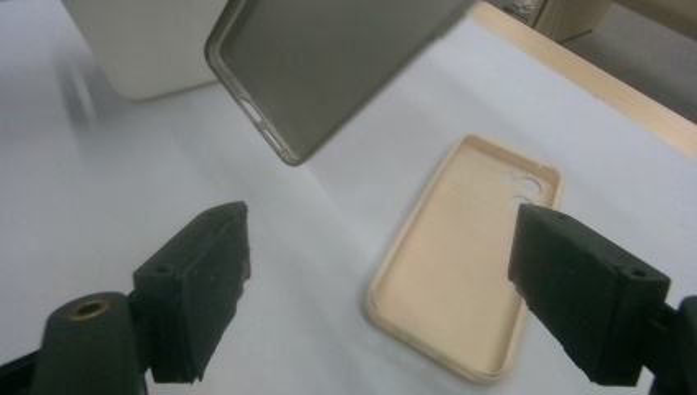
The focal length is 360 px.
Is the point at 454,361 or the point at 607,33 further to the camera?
the point at 607,33

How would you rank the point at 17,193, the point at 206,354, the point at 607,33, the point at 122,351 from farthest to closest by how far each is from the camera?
1. the point at 607,33
2. the point at 17,193
3. the point at 206,354
4. the point at 122,351

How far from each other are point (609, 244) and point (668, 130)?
0.386 m

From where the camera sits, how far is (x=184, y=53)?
270mm

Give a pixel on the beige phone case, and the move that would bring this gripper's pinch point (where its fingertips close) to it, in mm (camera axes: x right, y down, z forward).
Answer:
(459,272), offset (59, 39, 104)

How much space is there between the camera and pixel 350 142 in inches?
10.88

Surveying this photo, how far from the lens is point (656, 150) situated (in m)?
0.300

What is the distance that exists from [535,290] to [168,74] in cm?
28.8

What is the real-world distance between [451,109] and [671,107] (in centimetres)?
178.8

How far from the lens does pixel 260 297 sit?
199 mm

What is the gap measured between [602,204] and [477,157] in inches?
3.72

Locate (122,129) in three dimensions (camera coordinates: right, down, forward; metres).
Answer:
(-0.168, -0.050, 0.264)

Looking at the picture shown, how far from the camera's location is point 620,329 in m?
0.067

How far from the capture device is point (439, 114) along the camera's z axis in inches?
11.99

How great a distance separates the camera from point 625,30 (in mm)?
1921

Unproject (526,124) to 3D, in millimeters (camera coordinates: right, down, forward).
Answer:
(154, -63, 307)

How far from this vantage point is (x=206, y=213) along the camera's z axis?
0.090 metres

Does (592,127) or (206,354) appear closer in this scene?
(206,354)
